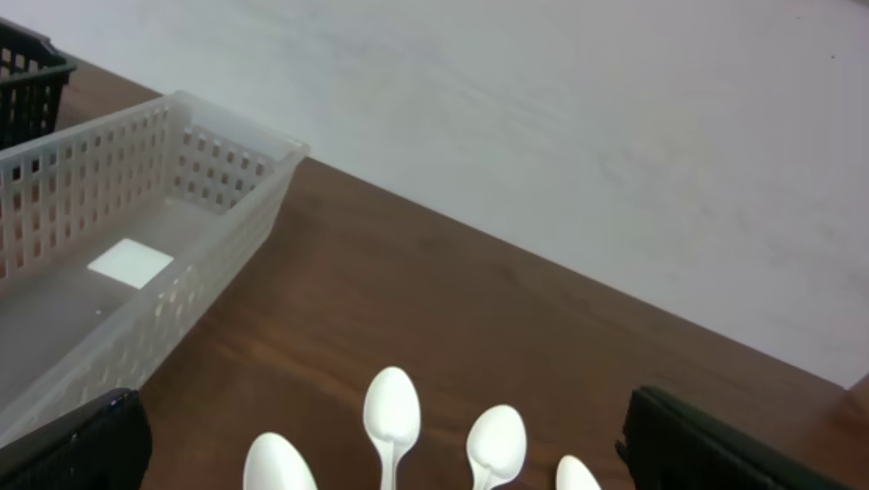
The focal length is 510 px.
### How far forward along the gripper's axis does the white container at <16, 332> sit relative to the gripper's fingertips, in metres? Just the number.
0.164

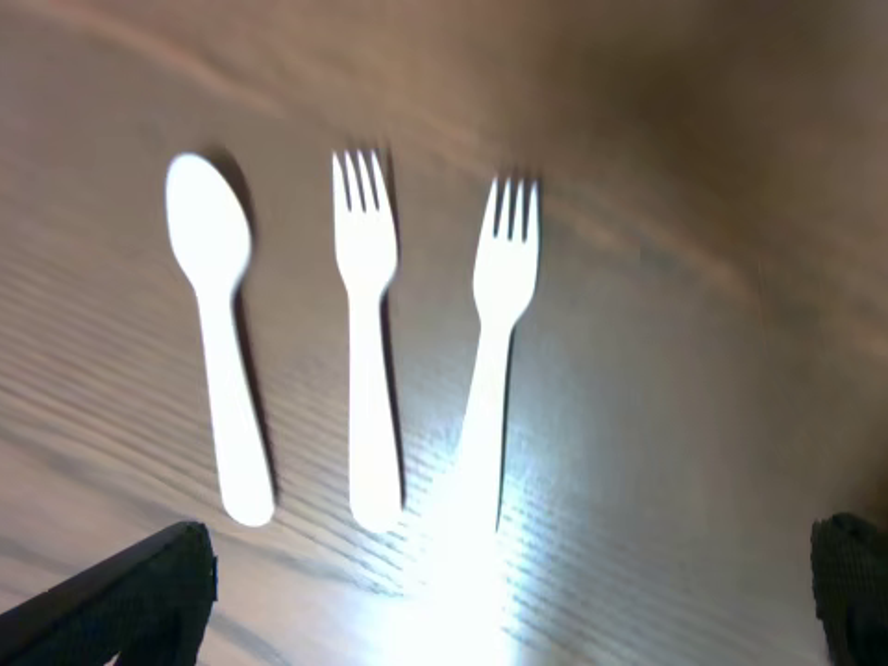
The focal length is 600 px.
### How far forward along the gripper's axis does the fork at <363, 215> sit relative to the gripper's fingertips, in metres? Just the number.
0.177

